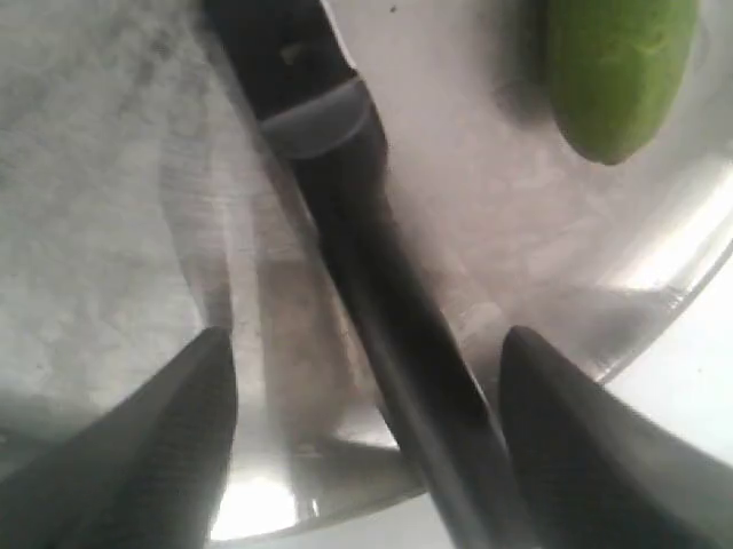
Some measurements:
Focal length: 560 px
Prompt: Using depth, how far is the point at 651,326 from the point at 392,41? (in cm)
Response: 12 centimeters

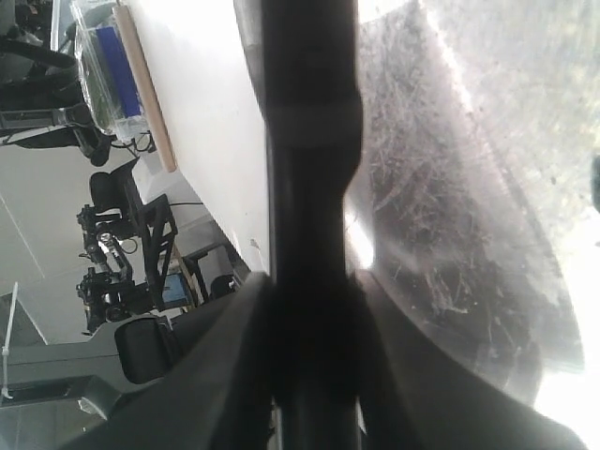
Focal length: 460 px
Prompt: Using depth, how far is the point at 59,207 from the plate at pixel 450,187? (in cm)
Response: 416 centimeters

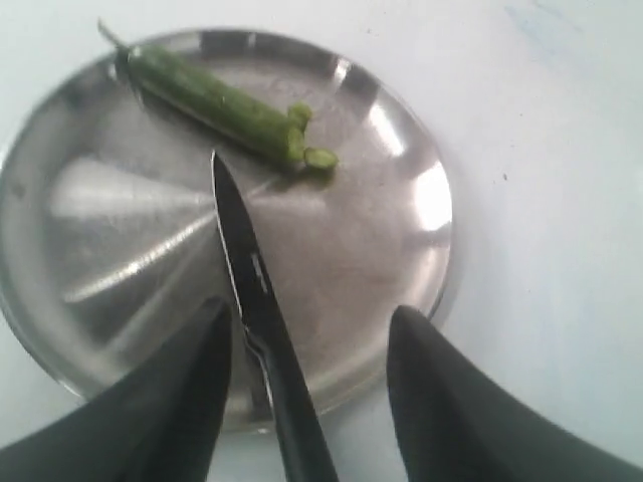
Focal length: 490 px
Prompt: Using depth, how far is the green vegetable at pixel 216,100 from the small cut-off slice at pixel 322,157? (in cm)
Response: 8 centimeters

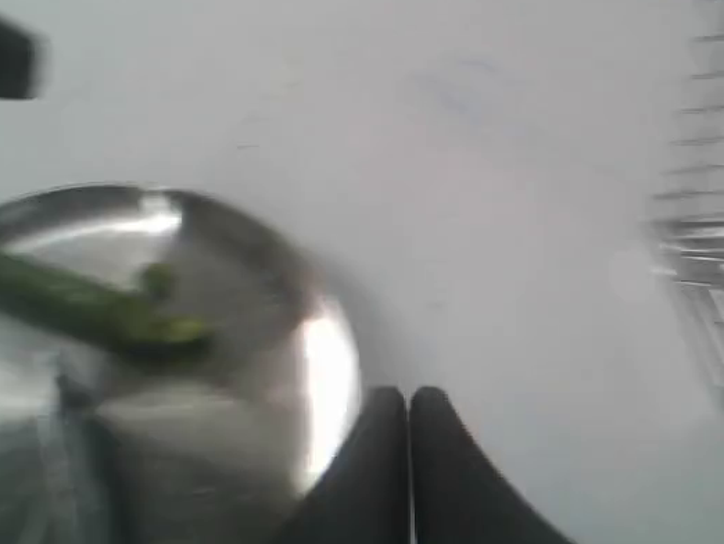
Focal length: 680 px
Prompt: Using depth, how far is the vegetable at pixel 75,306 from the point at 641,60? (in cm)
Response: 40 centimeters

